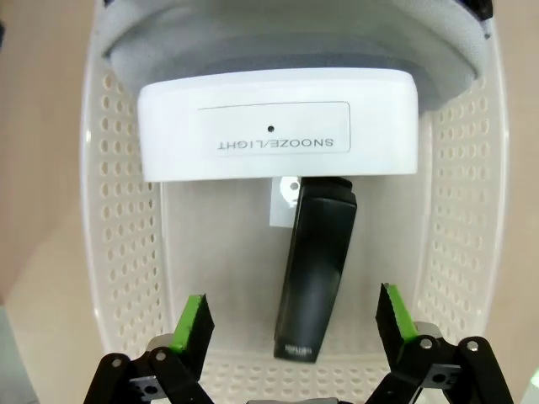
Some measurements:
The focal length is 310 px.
Please work out how wide the white box is.
(A) 1.8 cm (B) 2.9 cm (C) 4.6 cm
Answer: C
depth check: the white box vs the stapler, which is farther
(A) the stapler (B) the white box
Answer: A
Could you tell me how far apart the stapler at (315, 268) and the white box at (278, 125) really are?
(A) 14.8 cm (B) 8.1 cm (C) 50.3 cm (D) 27.3 cm
Answer: B
